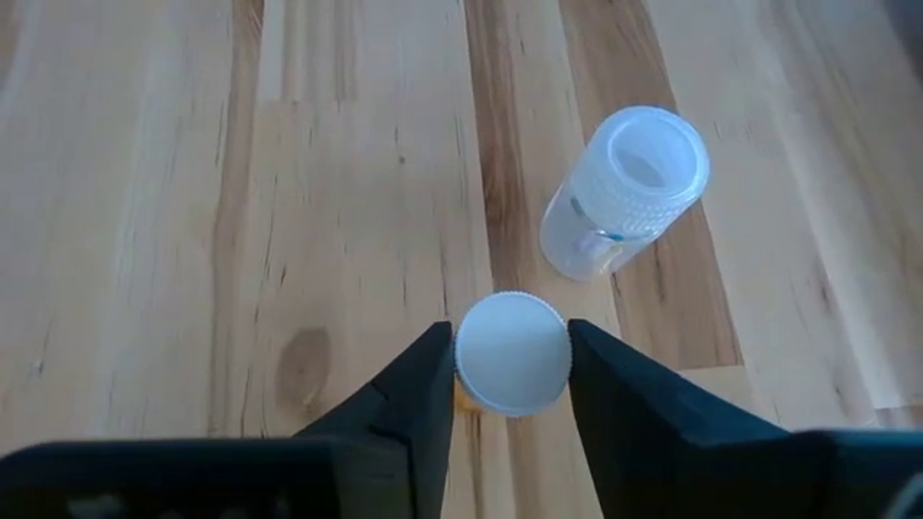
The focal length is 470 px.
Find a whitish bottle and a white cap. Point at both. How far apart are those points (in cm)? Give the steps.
Whitish bottle: pixel (623, 193), depth ≈ 11.9 cm
White cap: pixel (511, 353), depth ≈ 10.0 cm
Gap across the image ≈ 4.8 cm
Depth gap = 11.9 − 10.0 = 1.9 cm
Total distance = √(gap across the image² + depth gap²) = √(4.8² + 1.9²) = 5.2 cm
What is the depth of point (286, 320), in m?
0.159
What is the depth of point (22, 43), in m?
0.187
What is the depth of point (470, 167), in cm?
18.4
